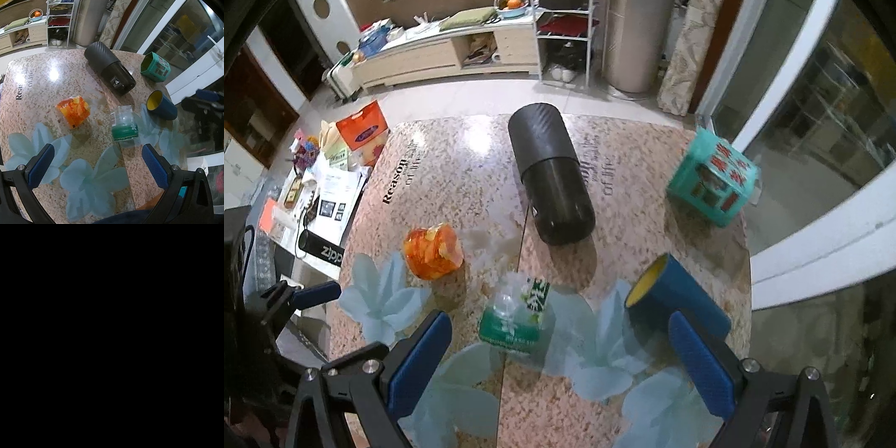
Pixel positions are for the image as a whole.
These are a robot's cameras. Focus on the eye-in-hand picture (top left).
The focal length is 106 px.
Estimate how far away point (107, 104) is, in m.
0.300
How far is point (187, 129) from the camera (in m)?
1.243
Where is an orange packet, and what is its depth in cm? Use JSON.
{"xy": [73, 112], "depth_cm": 20.2}
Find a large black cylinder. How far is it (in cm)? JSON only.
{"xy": [110, 68], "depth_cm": 26.6}
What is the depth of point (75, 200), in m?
0.194
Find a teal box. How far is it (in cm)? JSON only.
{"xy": [156, 67], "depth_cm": 31.8}
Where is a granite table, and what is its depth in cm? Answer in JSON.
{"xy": [47, 72], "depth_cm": 27.8}
